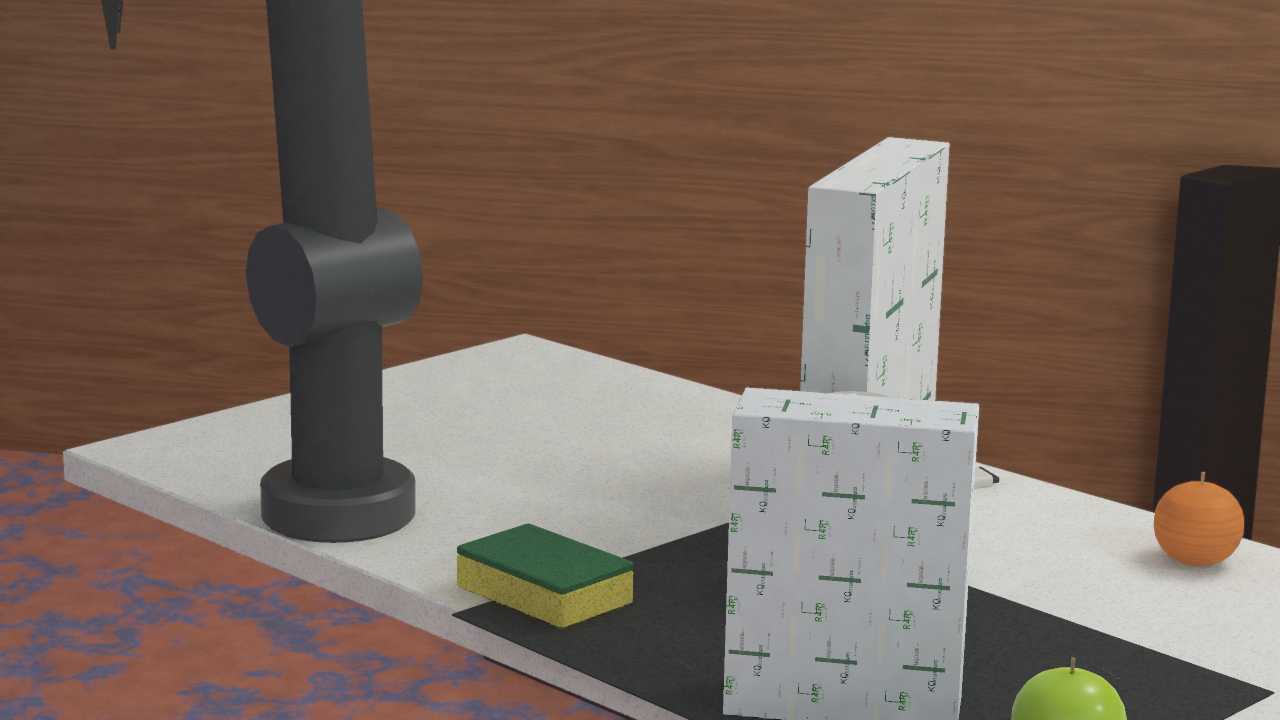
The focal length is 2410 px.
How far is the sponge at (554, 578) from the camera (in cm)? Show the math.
Physical size ≈ 12.8 cm
Edge pixels: (461, 544), (625, 605)
Apparent size = √((625 - 461)² + (605 - 544)²) = 175 px
Distance = focal length × physical size / apparent size = 2410 × 12.8 / 175 = 176.3 cm
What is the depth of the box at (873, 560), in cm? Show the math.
Physical size ≈ 15.0 cm
Edge pixels: (728, 551), (968, 566)
Apparent size = √((968 - 728)² + (566 - 551)²) = 240 px
Distance = focal length × physical size / apparent size = 2410 × 15.0 / 240 = 150.6 cm
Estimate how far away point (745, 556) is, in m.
1.517
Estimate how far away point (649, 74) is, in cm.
431.6
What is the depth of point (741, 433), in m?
1.495
